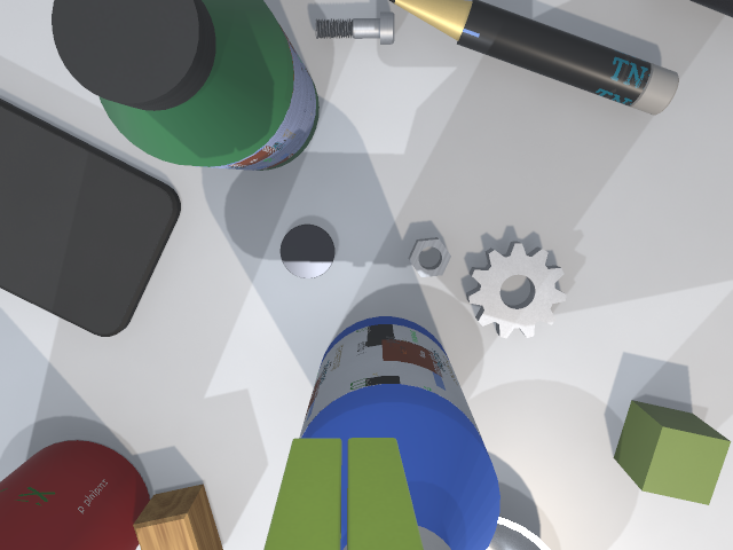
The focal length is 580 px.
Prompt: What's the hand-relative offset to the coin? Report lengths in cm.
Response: Left: 1.7cm, up: 0.5cm and forward: 16.3cm.

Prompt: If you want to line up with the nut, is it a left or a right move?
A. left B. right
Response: B

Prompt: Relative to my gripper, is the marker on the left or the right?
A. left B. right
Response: B

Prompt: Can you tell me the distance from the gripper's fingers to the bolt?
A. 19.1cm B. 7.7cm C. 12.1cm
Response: A

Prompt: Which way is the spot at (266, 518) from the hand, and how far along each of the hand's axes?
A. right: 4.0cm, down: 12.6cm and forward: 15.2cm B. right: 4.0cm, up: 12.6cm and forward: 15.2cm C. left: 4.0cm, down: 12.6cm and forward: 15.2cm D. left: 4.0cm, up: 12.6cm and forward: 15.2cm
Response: C

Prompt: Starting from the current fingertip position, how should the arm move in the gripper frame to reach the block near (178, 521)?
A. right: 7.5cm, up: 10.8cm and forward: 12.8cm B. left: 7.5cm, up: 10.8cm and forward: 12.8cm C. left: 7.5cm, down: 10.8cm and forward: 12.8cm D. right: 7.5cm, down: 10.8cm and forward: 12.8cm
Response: C

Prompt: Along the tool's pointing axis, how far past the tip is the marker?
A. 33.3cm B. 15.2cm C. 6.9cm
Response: B

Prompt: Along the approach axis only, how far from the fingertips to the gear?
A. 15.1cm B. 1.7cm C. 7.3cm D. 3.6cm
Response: A

